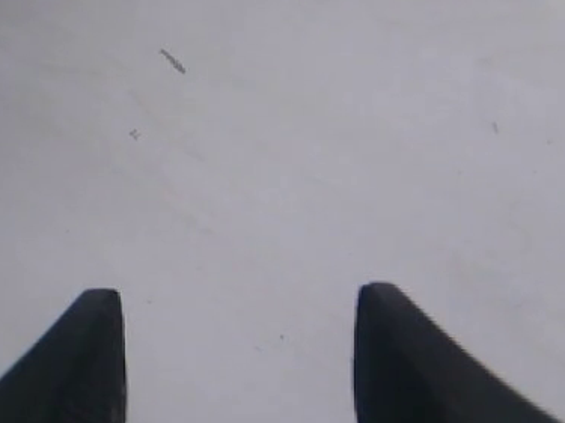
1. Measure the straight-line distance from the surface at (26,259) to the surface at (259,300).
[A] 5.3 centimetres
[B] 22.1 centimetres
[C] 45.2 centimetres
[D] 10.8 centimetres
D
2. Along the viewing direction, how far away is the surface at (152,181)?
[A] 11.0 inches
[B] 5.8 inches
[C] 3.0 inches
A
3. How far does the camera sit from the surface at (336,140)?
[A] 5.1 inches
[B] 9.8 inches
B
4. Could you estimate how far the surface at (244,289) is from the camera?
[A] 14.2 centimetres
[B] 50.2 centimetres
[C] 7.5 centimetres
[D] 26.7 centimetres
D
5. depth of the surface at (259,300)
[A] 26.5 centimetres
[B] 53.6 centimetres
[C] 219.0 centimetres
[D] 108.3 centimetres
A
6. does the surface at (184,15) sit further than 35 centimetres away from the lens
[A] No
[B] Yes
A
